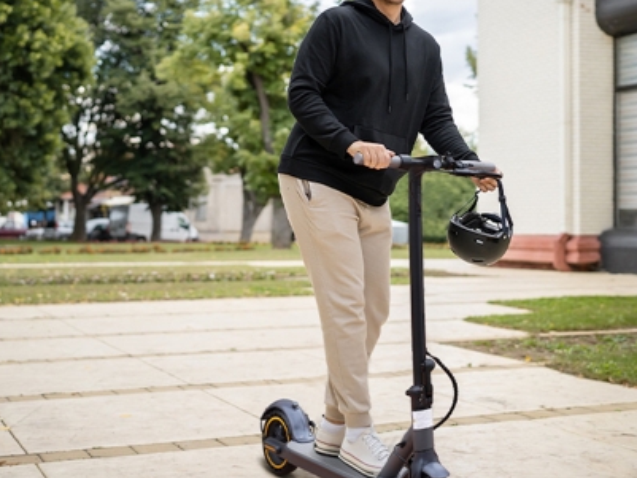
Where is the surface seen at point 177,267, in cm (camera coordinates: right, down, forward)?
(-282, 57, 2130)

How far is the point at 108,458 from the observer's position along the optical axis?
451 cm

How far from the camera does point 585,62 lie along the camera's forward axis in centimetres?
1856

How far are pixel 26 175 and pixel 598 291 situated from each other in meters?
24.4

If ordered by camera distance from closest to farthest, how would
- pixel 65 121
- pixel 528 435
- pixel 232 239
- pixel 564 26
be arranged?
pixel 528 435
pixel 564 26
pixel 65 121
pixel 232 239

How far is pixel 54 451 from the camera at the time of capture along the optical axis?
15.2 feet

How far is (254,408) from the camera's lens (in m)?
5.67

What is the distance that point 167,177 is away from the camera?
5043 cm

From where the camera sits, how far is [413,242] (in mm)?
3461

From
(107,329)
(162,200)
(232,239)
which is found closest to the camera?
(107,329)

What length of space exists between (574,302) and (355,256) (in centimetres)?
887

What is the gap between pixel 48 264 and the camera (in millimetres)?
23021

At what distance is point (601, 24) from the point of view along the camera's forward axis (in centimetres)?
1857

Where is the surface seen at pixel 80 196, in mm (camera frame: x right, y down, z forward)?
(-11850, -2135, 53123)

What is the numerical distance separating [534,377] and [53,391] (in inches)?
116

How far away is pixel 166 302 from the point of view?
42.3 ft

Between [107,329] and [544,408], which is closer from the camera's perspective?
[544,408]

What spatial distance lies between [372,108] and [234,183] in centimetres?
6362

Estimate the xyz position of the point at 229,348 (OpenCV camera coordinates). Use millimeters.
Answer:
(-695, 857, 8334)

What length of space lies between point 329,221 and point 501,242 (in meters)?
0.61

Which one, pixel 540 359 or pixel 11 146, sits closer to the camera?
pixel 540 359

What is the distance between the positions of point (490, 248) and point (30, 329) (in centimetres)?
708

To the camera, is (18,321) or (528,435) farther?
(18,321)
